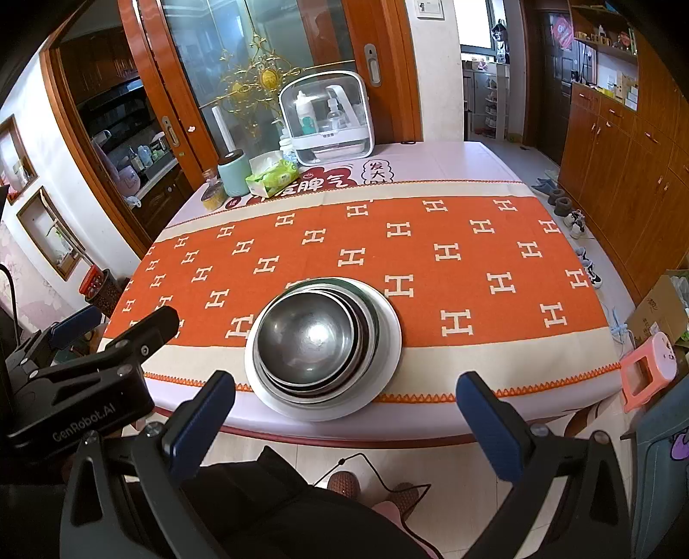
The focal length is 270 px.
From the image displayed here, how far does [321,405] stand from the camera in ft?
0.99

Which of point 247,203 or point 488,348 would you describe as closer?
point 488,348

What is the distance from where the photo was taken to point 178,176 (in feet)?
5.04

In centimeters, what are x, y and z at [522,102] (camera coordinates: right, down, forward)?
(208.9, -227.6, 192.6)

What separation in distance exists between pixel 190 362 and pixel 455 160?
0.83 meters

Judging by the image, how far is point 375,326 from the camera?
0.33m

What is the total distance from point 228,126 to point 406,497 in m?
1.48

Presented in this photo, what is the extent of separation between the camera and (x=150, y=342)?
10.7 centimetres

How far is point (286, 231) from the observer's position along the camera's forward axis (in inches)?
22.04

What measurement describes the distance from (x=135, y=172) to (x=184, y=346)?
1.61 metres

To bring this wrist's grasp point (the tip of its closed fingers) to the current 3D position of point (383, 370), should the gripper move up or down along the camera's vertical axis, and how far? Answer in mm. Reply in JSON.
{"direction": "down", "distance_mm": 57}

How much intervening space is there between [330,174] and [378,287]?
1.489 ft

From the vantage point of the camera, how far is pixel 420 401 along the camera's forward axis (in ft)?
0.97

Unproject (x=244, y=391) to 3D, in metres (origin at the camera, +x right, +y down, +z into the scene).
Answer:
(-0.146, 0.140, 0.341)

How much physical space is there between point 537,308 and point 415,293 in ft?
0.67

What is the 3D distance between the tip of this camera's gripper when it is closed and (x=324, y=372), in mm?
160

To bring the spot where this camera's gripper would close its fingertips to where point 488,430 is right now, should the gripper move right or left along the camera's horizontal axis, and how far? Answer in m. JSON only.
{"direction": "right", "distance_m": 0.053}

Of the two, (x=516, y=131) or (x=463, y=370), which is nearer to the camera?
(x=463, y=370)

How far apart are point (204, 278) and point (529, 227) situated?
0.70 m

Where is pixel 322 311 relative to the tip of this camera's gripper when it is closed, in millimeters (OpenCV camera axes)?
(-28, -17, 172)

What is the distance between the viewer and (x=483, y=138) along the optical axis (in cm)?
243.3

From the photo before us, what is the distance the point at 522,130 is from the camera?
7.330 ft

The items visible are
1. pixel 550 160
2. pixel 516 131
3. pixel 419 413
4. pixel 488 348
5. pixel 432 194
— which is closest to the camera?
pixel 419 413

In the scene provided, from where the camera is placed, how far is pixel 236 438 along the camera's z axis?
1.00 metres

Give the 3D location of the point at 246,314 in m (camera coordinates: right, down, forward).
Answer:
(-0.170, 0.034, 0.431)

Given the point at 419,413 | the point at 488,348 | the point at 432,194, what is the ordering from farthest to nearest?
the point at 432,194 > the point at 488,348 > the point at 419,413

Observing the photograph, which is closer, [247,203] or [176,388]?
[176,388]
